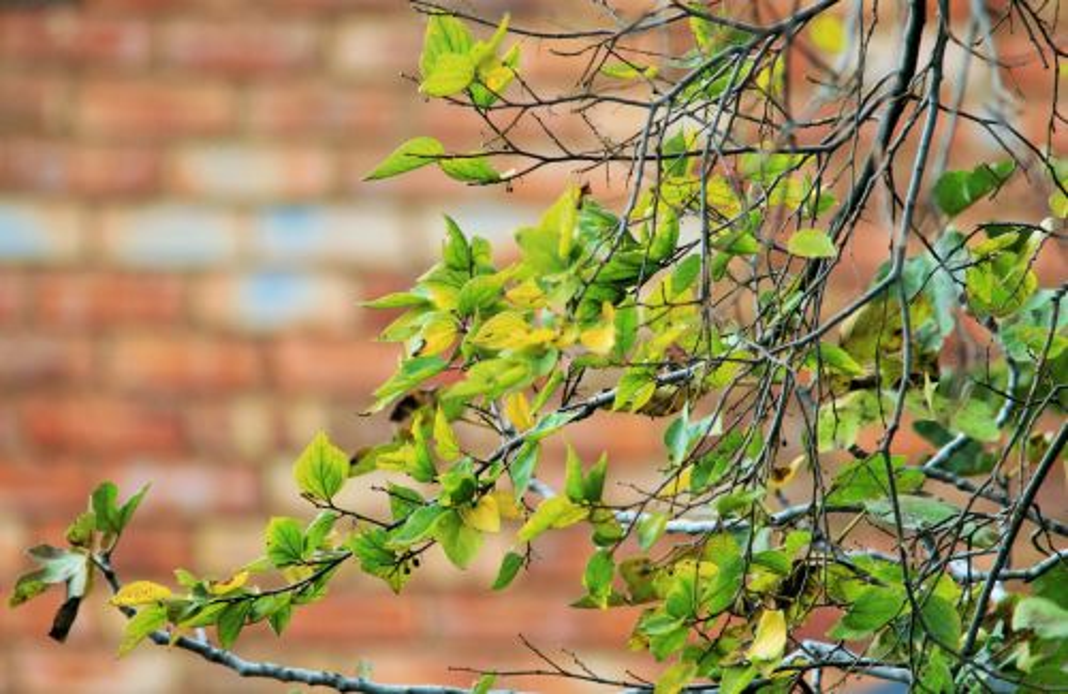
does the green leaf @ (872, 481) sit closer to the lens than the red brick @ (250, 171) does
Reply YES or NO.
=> YES
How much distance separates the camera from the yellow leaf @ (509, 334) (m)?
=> 2.22 m
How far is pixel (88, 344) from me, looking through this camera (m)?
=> 3.98 m
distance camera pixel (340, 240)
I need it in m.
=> 4.02 m
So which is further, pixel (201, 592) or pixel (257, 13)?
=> Pixel (257, 13)
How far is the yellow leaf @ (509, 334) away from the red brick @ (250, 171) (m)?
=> 1.86 m
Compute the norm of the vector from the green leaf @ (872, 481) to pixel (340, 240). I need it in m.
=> 1.66 m
